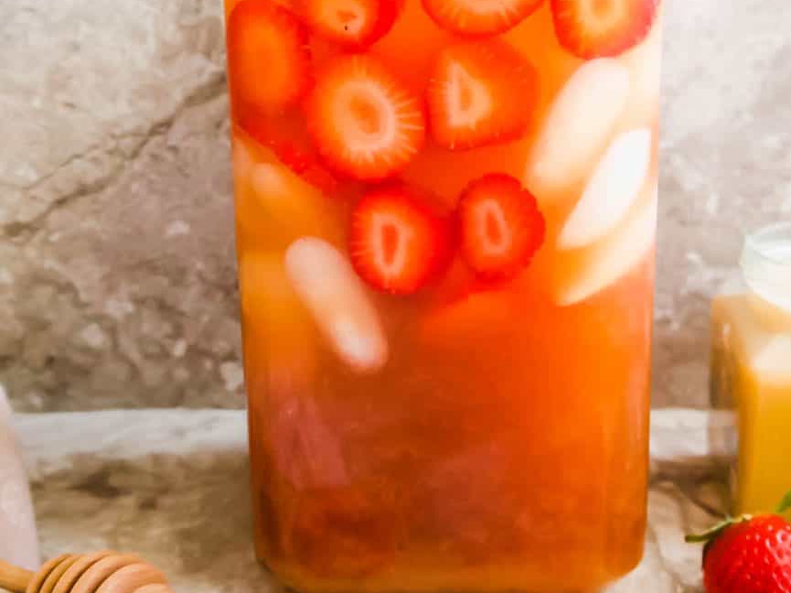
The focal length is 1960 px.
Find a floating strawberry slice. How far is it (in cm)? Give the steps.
Pixel: (364, 119)
Edge pixels: (330, 61), (396, 173)
Apparent size = √((396 - 330)² + (173 - 61)²) = 130 px
Real size ≈ 3.3 cm
Depth = focal length × real size / apparent size = 1960 × 3.3 / 130 = 49.8 cm
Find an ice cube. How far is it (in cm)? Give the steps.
Pixel: (576, 127)
Edge pixels: (537, 198), (614, 61)
Apparent size = √((614 - 537)² + (198 - 61)²) = 157 px
Real size ≈ 4.0 cm
Depth = focal length × real size / apparent size = 1960 × 4.0 / 157 = 49.9 cm
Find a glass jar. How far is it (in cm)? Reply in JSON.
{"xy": [444, 210], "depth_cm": 50.1}
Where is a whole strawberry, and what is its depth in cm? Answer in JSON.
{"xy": [773, 562], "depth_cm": 50.9}
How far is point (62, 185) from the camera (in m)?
0.626
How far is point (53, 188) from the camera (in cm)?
62.6
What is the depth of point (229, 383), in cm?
64.6
